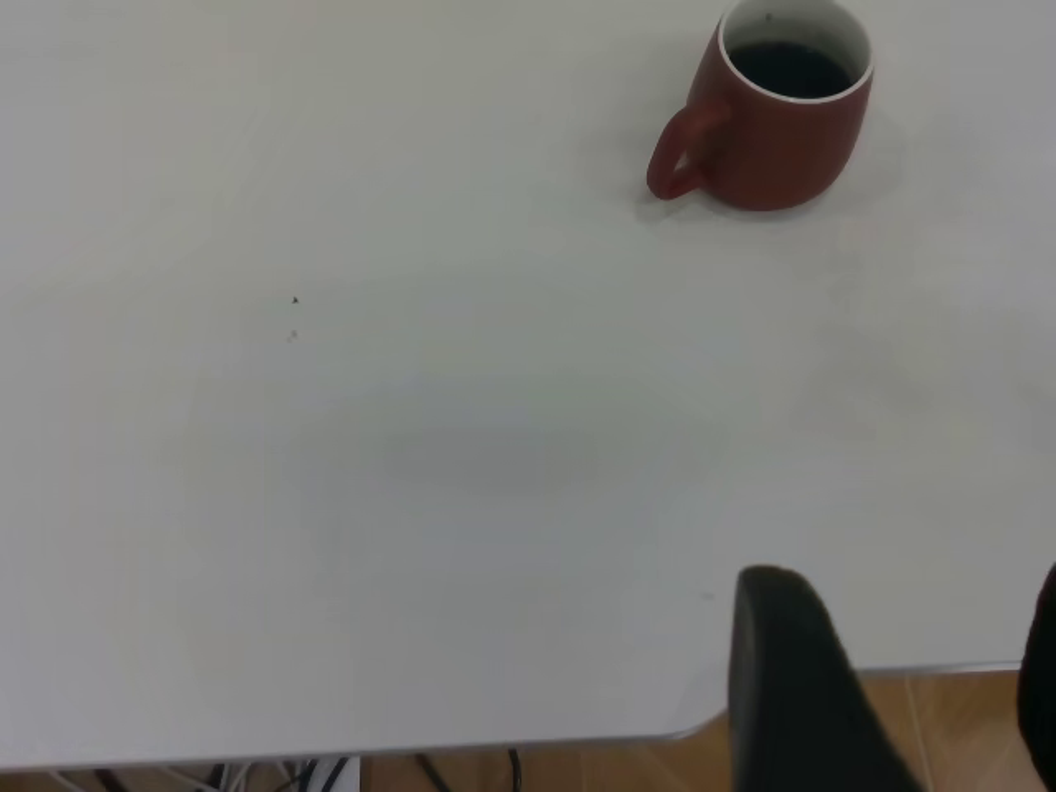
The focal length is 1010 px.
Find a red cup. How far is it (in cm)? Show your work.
Pixel: (746, 144)
Edge pixels: (697, 75), (848, 153)
Size in pixels = √((848 - 697)² + (153 - 75)²) = 170 px
Physical size ≈ 9.2 cm
Distance from the camera = focal length · physical size / size in pixels = 1010 · 9.2 / 170 = 54.7 cm
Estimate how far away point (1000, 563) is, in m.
0.493
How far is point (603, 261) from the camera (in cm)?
56.9
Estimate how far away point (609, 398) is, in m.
0.531
